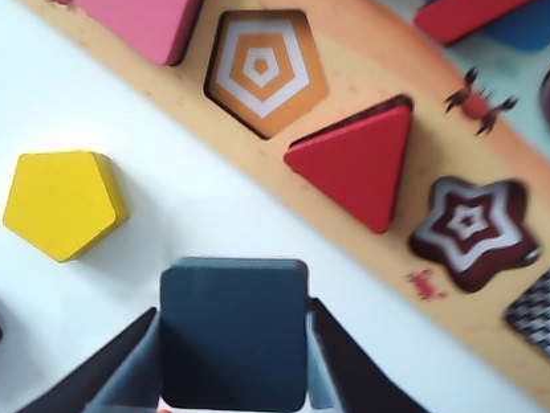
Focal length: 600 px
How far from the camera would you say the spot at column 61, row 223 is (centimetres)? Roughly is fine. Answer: 18 centimetres
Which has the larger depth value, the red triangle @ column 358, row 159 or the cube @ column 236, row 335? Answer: the red triangle
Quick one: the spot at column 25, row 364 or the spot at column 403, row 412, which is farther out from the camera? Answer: the spot at column 25, row 364
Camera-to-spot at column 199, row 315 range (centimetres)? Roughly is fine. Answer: 11 centimetres
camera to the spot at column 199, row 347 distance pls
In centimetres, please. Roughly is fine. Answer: 11 centimetres
